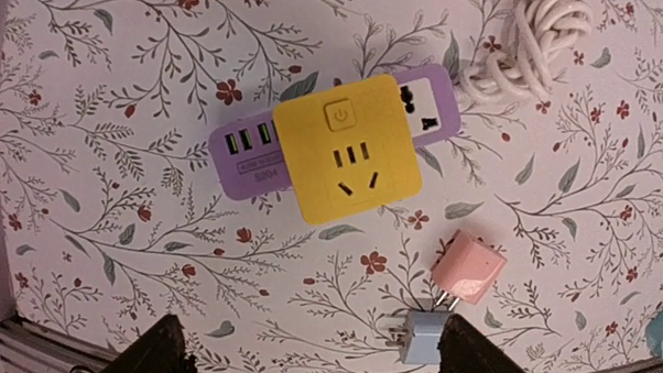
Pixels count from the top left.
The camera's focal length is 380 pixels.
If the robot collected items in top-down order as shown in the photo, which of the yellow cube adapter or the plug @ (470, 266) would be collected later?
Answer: the plug
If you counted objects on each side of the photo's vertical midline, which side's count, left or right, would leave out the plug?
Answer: left
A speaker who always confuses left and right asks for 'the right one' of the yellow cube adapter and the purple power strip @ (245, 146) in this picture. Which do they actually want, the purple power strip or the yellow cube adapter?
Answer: the purple power strip
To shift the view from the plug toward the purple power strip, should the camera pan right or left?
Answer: left
